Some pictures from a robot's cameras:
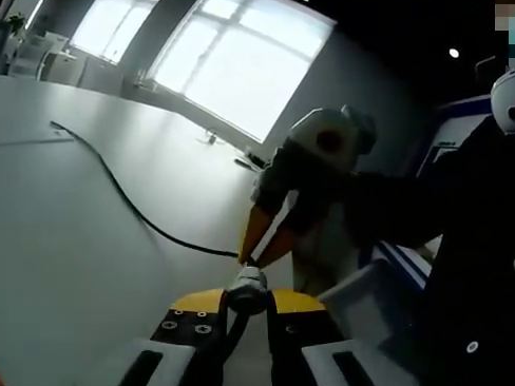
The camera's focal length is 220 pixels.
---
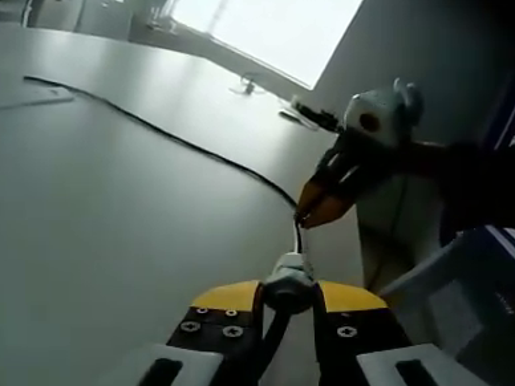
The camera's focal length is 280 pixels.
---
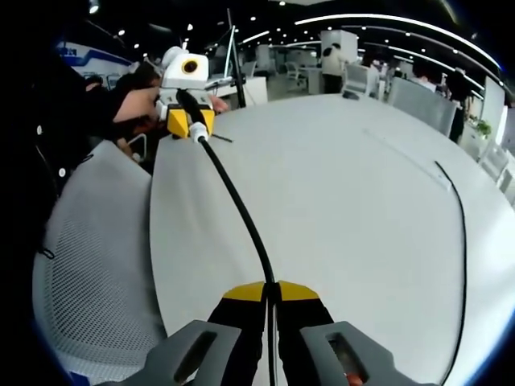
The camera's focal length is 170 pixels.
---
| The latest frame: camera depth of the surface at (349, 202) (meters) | 0.243 |
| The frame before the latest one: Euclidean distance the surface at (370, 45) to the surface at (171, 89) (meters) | 1.924 |
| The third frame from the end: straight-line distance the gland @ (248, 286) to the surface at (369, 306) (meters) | 0.280 |
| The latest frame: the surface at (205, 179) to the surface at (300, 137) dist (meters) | 0.252 |
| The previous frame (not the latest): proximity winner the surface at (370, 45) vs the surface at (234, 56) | surface at (370, 45) |
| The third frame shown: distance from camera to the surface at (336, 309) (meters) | 0.142 |
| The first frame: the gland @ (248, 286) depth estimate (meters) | 0.111 |
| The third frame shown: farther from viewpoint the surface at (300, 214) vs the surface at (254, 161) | surface at (254, 161) |
